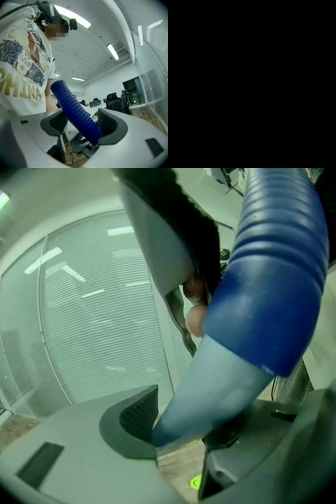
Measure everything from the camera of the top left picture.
Measured from the camera, the point at column 95, row 63 is 3.47 meters away.
The distance from the camera to the point at column 65, row 76 is 4.31 meters.
Of the point at column 103, row 69 and the point at column 120, row 46, the camera is farther from the point at column 103, row 69.
Measured from the camera, the point at column 96, row 92 sits behind the point at column 85, row 38 by 2.44 meters.
Going straight from the point at column 96, row 92 to the point at column 95, row 63 covers 2.49 meters.
From the viewpoint of this photo, the point at column 93, row 47 is 2.37 meters away.
distance from the point at column 85, row 38 to the point at column 65, row 76 is roughly 3.33 meters
